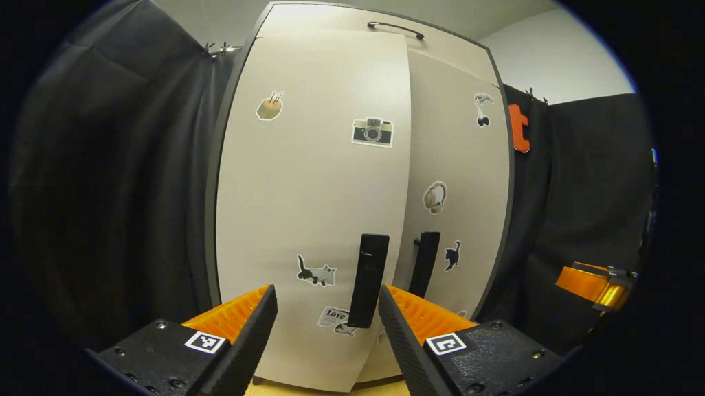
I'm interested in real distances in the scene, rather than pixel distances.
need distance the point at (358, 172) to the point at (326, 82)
12.6 centimeters
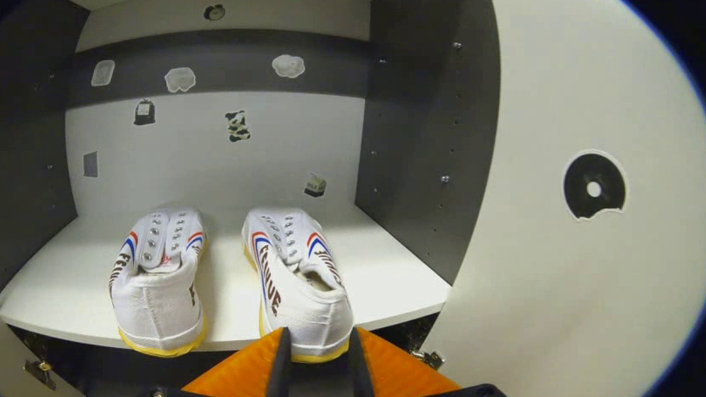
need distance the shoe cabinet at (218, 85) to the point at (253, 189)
19.6 centimeters
